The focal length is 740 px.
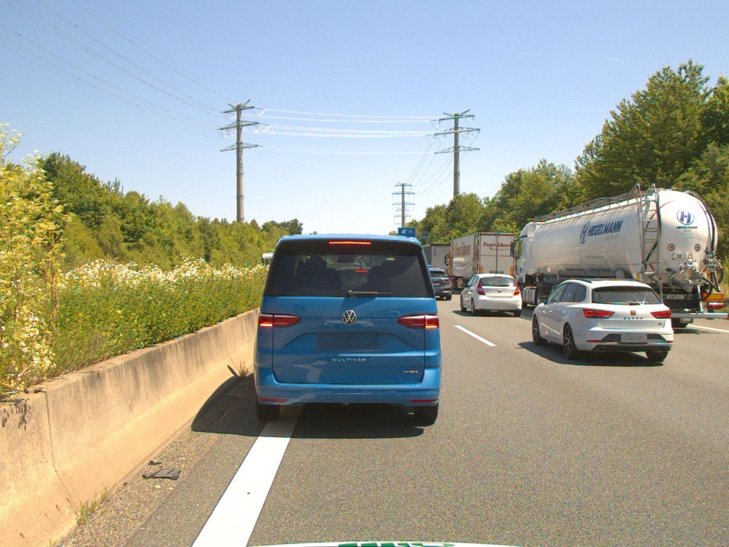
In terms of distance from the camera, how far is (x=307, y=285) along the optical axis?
707 centimetres

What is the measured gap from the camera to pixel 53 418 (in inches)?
173

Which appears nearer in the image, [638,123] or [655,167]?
[655,167]

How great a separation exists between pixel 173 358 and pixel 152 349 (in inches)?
20.6

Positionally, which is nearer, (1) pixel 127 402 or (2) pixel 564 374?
(1) pixel 127 402

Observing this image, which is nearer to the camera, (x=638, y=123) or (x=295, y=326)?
(x=295, y=326)

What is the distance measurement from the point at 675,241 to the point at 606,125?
44.8 meters

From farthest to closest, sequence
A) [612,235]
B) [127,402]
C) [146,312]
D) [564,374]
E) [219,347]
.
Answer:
[612,235]
[564,374]
[219,347]
[146,312]
[127,402]

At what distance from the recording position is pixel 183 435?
688 cm

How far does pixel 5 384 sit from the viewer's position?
4019 millimetres

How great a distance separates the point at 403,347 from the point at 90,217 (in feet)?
246

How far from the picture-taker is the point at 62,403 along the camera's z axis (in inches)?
180

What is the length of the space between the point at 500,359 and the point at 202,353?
6467 millimetres

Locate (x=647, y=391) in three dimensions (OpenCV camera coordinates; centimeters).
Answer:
(378, 150, 988)

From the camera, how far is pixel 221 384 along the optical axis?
9.03 metres

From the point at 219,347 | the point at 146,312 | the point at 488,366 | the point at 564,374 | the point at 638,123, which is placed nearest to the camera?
the point at 146,312

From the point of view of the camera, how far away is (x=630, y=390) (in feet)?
32.5

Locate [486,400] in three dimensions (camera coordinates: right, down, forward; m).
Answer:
(1.49, 1.48, 9.03)

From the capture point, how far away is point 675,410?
847 cm

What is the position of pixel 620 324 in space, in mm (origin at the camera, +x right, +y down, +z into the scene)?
(4343, 818, 12515)

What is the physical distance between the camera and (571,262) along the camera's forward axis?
1048 inches

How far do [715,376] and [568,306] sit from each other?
3160mm

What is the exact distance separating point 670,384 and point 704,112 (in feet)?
151
